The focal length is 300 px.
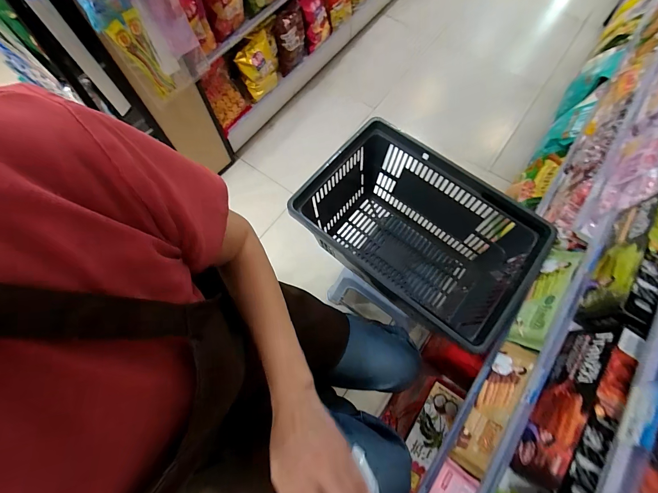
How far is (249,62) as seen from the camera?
44.20 inches

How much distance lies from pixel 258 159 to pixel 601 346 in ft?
4.429

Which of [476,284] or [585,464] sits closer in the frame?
[585,464]

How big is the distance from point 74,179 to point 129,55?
0.733 m

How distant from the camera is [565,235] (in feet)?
1.997

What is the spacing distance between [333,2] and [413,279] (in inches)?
48.83

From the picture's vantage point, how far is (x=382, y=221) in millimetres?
899

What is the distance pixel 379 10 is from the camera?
1.711 m

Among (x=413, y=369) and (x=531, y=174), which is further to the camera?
(x=531, y=174)

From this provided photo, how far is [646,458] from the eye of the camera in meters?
0.228

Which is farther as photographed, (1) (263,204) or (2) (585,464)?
(1) (263,204)

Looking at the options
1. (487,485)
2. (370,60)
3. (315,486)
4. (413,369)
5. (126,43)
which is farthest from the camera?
(370,60)

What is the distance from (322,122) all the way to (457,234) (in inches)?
35.10

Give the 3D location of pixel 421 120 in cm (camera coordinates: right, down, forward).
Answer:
(54.0, -73.1, 175.6)

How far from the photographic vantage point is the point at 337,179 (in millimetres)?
723

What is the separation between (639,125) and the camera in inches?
23.52

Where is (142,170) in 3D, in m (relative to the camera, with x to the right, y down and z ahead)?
(-0.115, -0.047, 0.186)

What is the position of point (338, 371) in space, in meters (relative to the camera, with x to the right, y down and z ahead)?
(0.019, 0.233, 0.566)

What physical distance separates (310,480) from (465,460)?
1.053ft

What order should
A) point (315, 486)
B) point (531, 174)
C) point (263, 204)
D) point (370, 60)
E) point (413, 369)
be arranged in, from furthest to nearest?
point (370, 60), point (263, 204), point (531, 174), point (413, 369), point (315, 486)

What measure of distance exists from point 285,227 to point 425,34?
1348mm

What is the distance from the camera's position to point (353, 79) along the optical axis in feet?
5.457

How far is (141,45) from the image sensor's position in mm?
695
